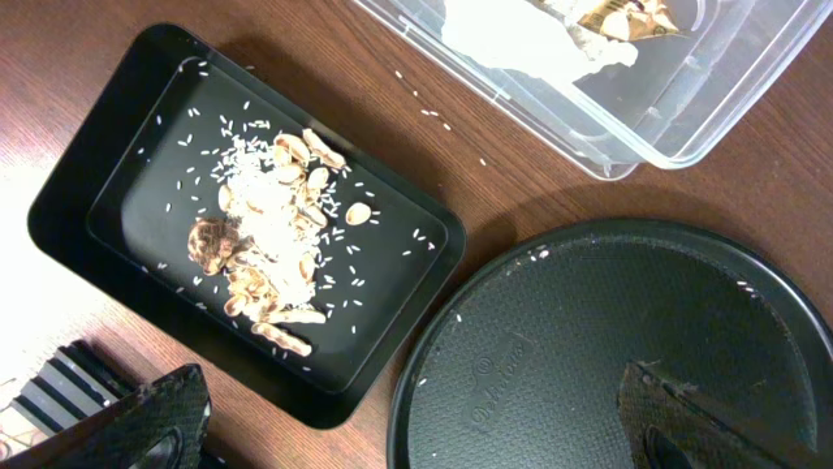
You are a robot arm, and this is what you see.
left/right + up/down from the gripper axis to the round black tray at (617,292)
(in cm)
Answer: right by 15.9 centimeters, then down by 11.6 centimeters
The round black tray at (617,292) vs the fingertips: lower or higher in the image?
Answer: higher
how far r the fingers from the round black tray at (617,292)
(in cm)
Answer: 28.8 centimeters
